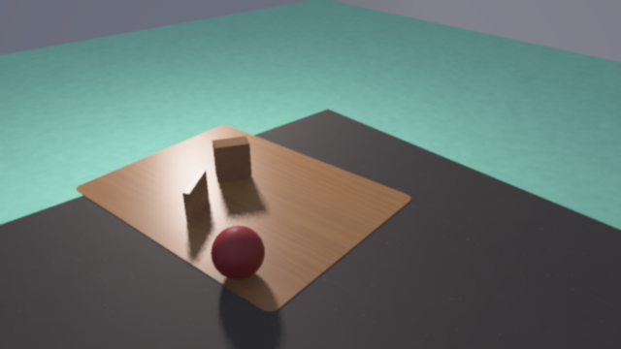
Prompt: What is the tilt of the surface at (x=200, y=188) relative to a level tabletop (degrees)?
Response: about 89 deg

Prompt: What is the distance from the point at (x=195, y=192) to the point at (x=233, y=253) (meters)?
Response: about 0.196 meters

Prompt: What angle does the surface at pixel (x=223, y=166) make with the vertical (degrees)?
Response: about 0 deg

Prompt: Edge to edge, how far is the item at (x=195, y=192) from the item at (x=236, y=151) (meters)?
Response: about 0.050 meters

